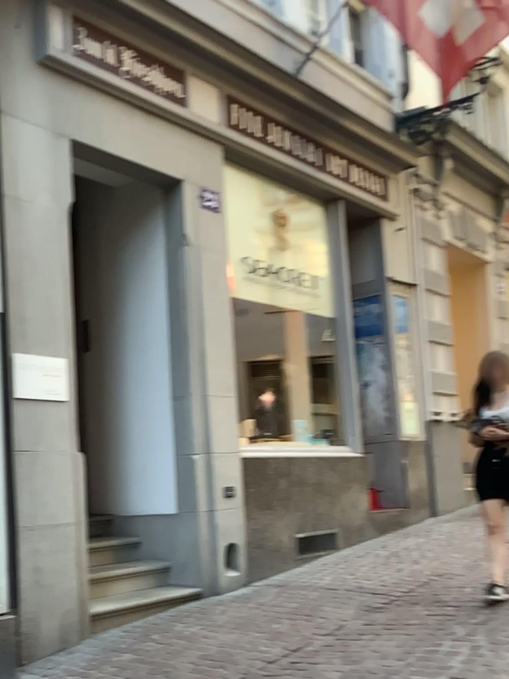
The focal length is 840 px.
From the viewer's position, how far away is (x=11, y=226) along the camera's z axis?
192 inches

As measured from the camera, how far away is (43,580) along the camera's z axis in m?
4.75

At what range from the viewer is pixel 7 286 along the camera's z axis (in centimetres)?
483

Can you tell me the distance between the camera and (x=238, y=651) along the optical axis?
4.39 meters

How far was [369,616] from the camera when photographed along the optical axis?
4.76 m

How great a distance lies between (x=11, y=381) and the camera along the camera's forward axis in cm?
480

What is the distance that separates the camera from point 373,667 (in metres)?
3.85

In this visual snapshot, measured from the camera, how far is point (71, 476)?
492 centimetres
